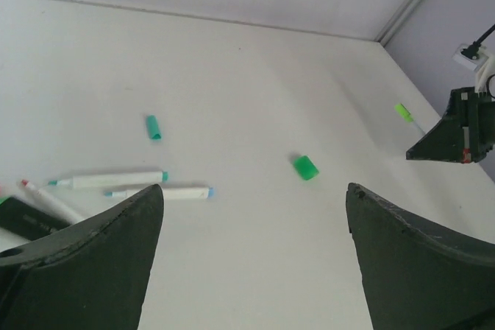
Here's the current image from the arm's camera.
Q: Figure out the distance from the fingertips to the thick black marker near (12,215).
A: 23.6 cm
